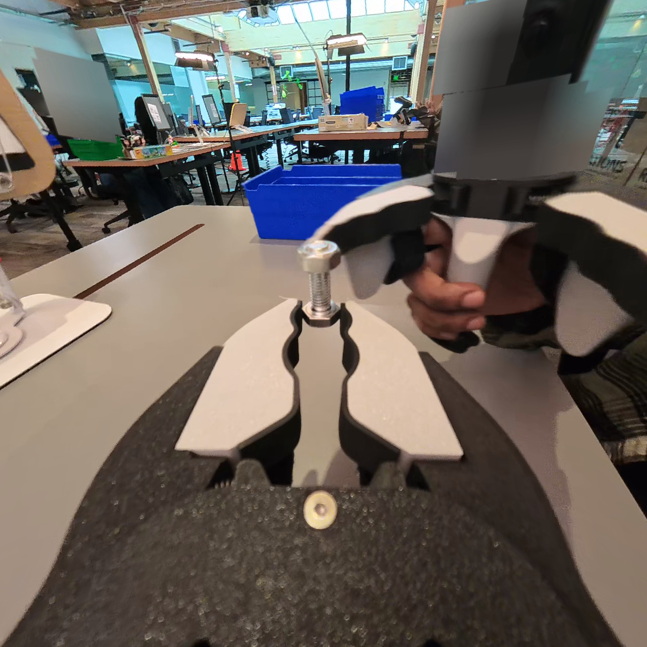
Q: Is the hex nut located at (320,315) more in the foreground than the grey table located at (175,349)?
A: Yes.
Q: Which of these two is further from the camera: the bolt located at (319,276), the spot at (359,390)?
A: It would be the bolt located at (319,276).
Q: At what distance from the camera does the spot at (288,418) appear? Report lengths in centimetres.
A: 7.0 centimetres from the camera.
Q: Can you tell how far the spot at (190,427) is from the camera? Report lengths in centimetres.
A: Roughly 6.7 centimetres from the viewpoint.
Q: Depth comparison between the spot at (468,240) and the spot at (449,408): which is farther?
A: The more distant is the spot at (468,240).
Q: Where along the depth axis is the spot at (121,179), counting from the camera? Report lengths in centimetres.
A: Roughly 207.6 centimetres.
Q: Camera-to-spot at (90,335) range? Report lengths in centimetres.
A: Close to 32.1 centimetres.
